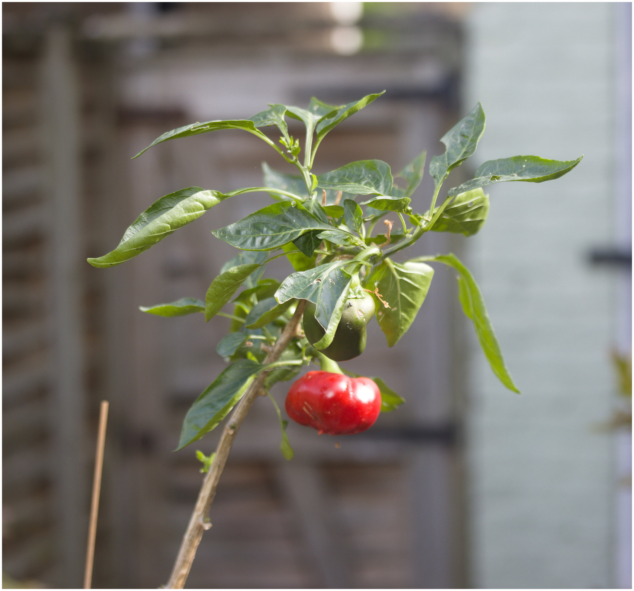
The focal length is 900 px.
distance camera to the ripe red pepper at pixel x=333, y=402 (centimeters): 46.8
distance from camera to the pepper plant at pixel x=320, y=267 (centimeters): 43.3
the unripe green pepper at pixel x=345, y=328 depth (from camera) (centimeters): 44.6
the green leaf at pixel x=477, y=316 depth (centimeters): 50.5
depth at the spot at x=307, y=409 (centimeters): 47.8
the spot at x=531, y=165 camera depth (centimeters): 43.8
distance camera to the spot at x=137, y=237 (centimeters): 43.5
